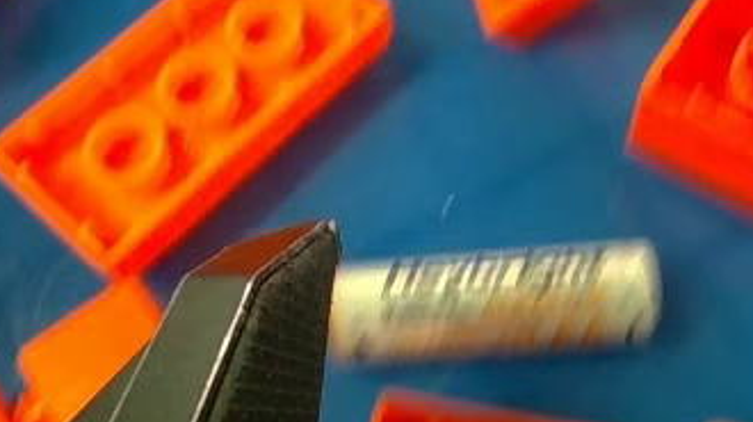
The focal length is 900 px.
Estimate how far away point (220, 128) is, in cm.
14.7
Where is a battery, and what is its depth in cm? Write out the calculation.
Position in the image: (496, 297)
Endpoints: (490, 252), (498, 355)
Size in the image = √((498 - 490)² + (355 - 252)²) = 103 px
Real size ≈ 1.5 cm
Depth = focal length × real size / size in the image = 900 × 1.5 / 103 = 13.1 cm
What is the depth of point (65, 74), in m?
0.163
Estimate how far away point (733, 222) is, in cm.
14.5
